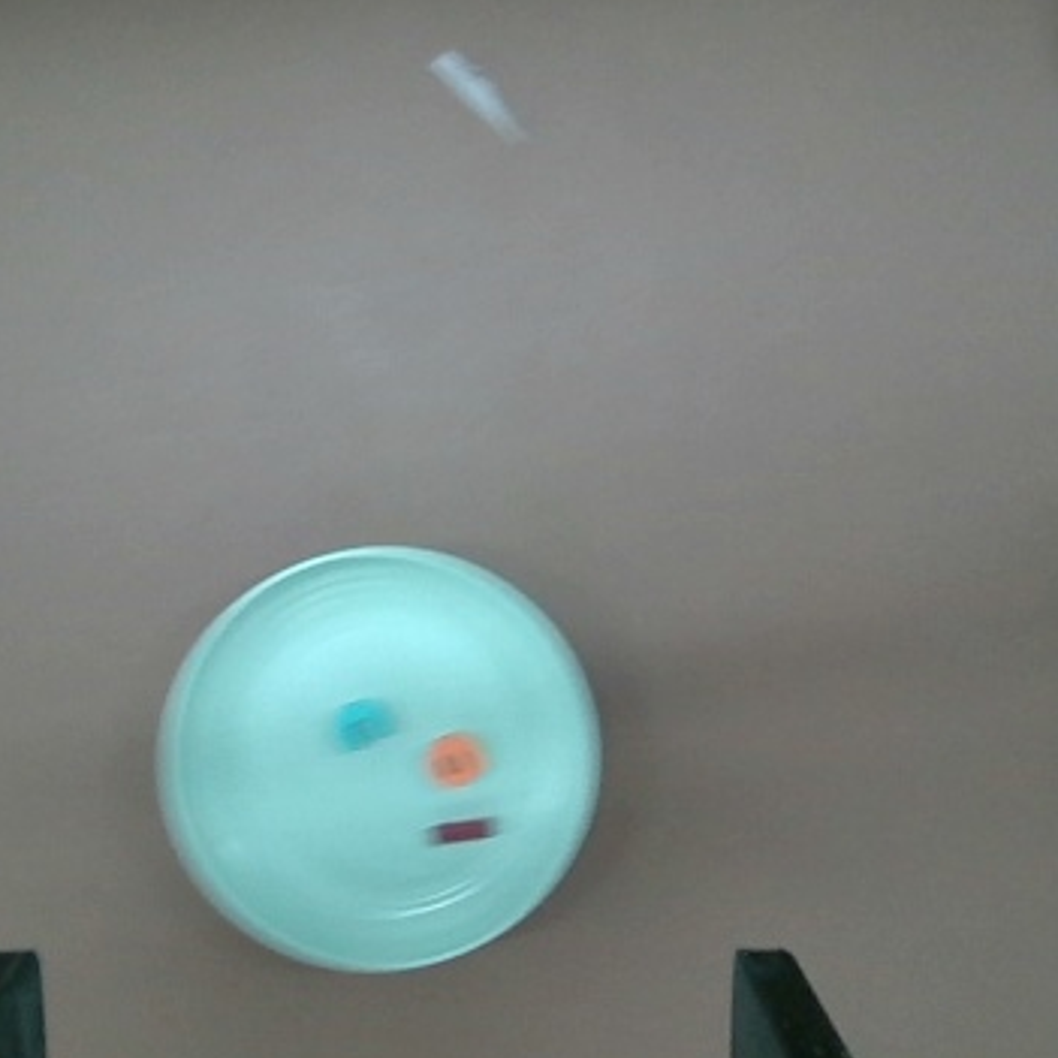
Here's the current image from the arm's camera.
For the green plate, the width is 20 centimeters.
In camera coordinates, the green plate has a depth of 55 centimeters.
